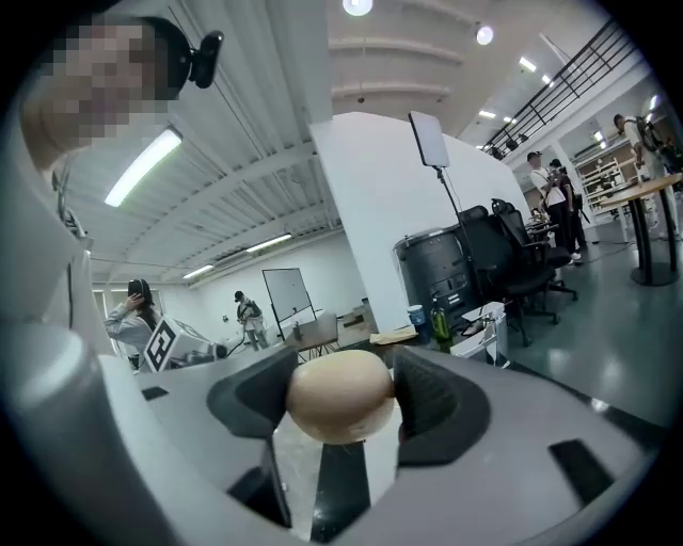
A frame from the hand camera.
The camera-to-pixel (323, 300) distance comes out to sixteen feet.
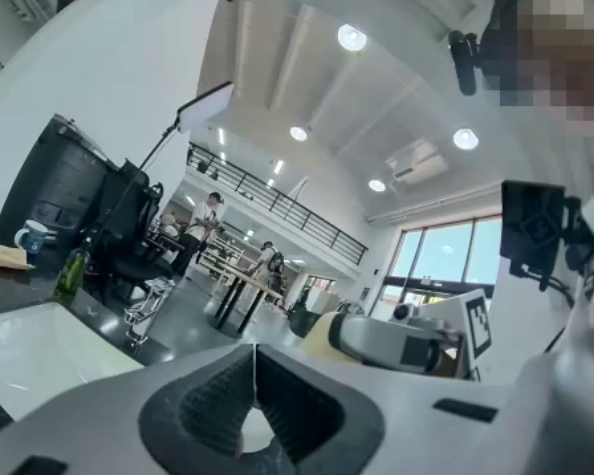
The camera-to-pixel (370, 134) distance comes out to eighteen feet.
